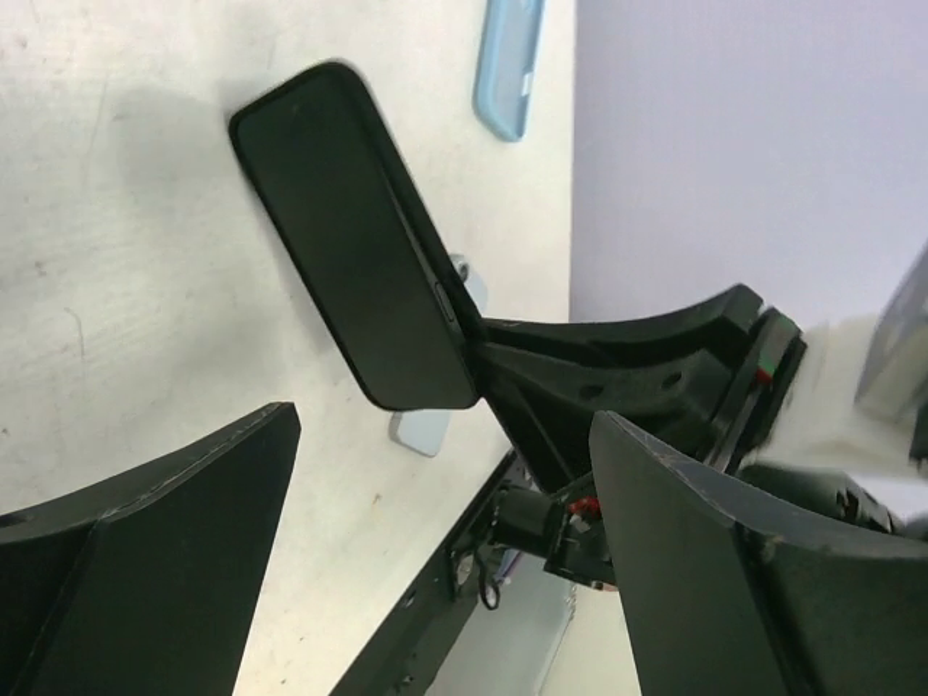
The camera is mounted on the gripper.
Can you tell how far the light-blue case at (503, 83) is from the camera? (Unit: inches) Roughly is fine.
It's about 18 inches away.
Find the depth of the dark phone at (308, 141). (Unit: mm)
223 millimetres, roughly.
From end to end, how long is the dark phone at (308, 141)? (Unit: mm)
Best guess, 149 millimetres.
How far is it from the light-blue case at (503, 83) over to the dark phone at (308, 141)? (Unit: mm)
Around 276 millimetres.
